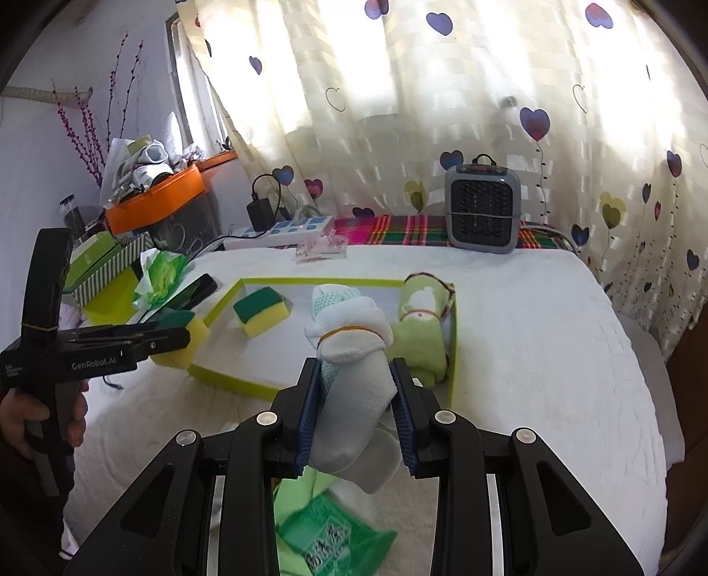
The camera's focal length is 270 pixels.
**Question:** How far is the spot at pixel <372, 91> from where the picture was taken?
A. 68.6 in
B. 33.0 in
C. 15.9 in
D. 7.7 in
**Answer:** C.

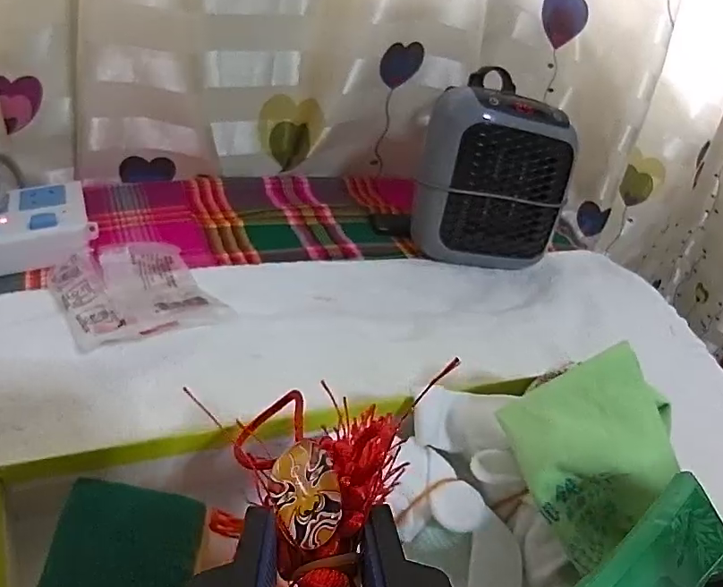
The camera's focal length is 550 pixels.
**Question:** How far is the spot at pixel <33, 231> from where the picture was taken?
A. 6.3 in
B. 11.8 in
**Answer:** B.

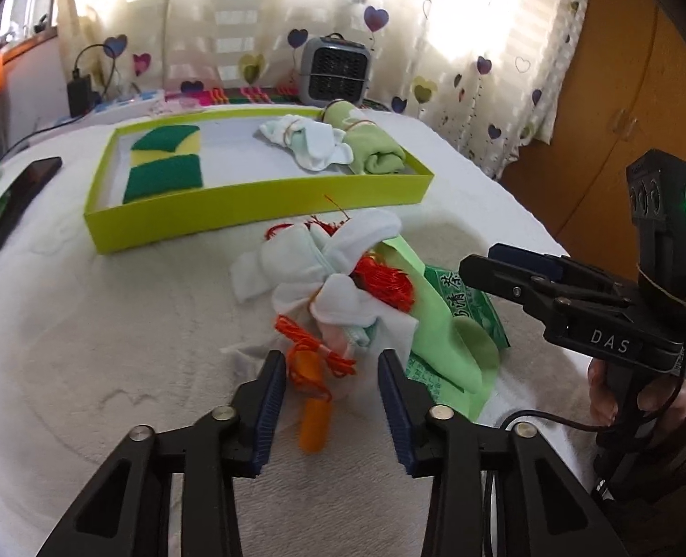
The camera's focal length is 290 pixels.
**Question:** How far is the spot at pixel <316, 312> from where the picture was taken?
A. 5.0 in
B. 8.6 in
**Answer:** A.

